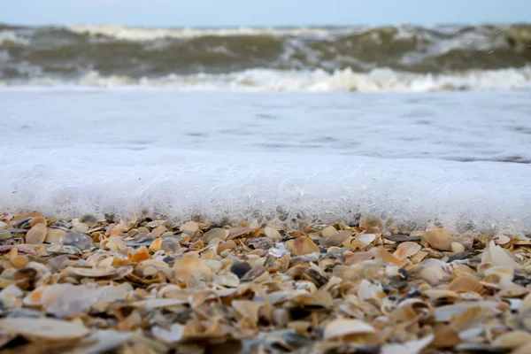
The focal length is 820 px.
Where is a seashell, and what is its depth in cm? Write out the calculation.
Location: (462, 309)
Edges: (435, 314), (498, 303)
Size in pixels = sqrt((498 - 435)^2 + (314 - 303)^2) = 64 px
Physical size: about 4.1 cm
Depth = focal length * physical size / size in pixels = 820 * 4.1 / 64 = 52.5 cm
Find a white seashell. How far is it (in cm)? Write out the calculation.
Location: (346, 328)
Edges: (325, 330), (373, 327)
Size in pixels = sqrt((373 - 325)^2 + (330 - 327)^2) = 48 px
Physical size: about 2.9 cm
Depth = focal length * physical size / size in pixels = 820 * 2.9 / 48 = 49.5 cm
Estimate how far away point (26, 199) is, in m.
0.82
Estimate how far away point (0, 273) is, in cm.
58.8
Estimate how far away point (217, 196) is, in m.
0.78
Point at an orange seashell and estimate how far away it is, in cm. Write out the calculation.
Location: (466, 285)
Edges: (450, 283), (484, 287)
Size in pixels = sqrt((484 - 450)^2 + (287 - 283)^2) = 34 px
Physical size: about 2.4 cm
Depth = focal length * physical size / size in pixels = 820 * 2.4 / 34 = 57.9 cm
